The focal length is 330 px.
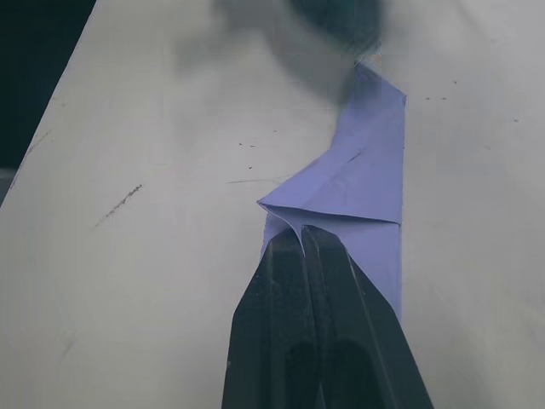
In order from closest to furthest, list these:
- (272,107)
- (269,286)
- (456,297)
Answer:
(269,286)
(456,297)
(272,107)

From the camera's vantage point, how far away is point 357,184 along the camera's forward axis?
0.12 m

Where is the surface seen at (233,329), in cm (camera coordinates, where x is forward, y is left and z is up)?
(6.5, 0.8, -2.5)

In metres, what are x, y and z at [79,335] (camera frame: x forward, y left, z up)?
(0.108, 0.063, -0.044)

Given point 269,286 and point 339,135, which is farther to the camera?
point 339,135

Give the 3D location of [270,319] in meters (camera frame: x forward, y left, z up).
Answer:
(0.061, 0.000, -0.022)

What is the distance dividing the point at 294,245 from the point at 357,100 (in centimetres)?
9.1

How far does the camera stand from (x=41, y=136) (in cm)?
14.6

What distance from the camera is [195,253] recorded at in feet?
0.39

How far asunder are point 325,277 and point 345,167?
0.204 ft

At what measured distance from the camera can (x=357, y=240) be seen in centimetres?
10.8

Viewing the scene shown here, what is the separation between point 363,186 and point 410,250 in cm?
2.8

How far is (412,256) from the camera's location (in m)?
0.11

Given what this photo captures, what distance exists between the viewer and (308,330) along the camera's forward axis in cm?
6.0

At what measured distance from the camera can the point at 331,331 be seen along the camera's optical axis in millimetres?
60

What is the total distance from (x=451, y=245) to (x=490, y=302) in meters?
0.02

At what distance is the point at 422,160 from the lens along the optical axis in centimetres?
13.1

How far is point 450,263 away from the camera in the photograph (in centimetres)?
11.3

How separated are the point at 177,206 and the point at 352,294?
83 mm

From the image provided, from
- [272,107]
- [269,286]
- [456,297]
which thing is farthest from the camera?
[272,107]

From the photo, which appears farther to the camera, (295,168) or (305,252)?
(295,168)

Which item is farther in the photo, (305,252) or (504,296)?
(504,296)

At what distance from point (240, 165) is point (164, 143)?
0.115 ft
